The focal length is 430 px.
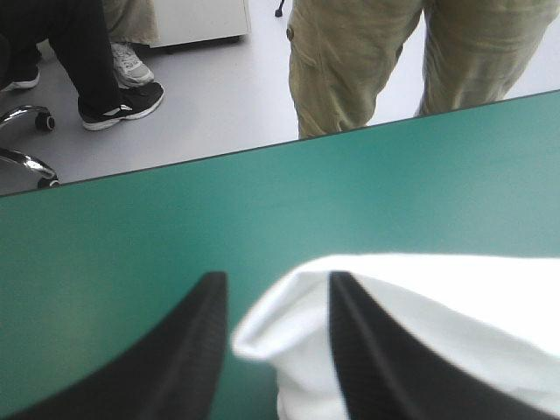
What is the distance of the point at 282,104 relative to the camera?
152.4 cm

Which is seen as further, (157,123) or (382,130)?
(157,123)

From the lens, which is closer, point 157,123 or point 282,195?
point 282,195

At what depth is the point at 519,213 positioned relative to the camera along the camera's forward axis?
0.280 metres

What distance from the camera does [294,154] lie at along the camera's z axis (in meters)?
0.323

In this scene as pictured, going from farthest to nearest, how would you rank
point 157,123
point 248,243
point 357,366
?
point 157,123 > point 248,243 > point 357,366

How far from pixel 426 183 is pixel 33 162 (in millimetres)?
1348

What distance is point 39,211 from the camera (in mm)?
307

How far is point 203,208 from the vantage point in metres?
0.298

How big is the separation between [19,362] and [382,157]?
0.261 m

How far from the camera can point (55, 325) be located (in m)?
0.255

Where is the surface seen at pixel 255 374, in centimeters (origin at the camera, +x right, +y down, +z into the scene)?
(-1.1, 9.9, 23.1)

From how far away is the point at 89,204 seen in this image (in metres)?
0.308

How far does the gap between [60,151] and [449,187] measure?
1.442 metres

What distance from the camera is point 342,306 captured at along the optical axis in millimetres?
95

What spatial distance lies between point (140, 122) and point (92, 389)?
1.542m

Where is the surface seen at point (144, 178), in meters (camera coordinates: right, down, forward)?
(-0.097, -0.008, 0.319)

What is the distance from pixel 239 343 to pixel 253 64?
1.562m

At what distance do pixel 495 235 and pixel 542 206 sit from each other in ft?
0.133

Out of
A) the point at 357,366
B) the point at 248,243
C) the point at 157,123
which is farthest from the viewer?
the point at 157,123

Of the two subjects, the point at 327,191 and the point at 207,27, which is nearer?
the point at 327,191

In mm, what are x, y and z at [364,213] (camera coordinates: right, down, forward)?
(58, 16, 288)

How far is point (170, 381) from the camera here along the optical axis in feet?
0.224
